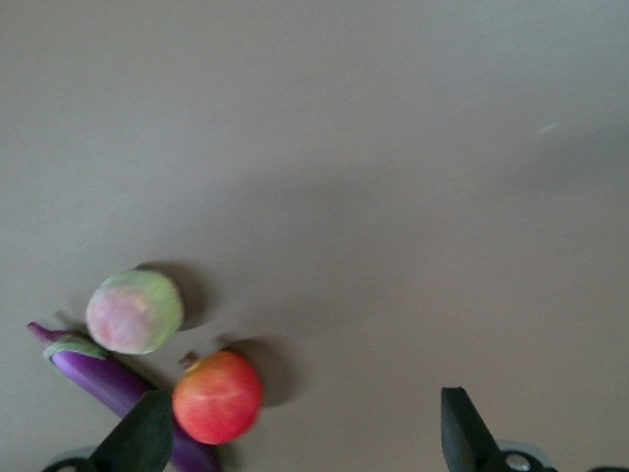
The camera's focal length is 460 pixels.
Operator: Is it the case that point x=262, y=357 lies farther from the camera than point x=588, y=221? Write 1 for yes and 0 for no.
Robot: 1
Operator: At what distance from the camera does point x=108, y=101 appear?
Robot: 40.1 cm
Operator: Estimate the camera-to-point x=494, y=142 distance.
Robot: 35.0 cm
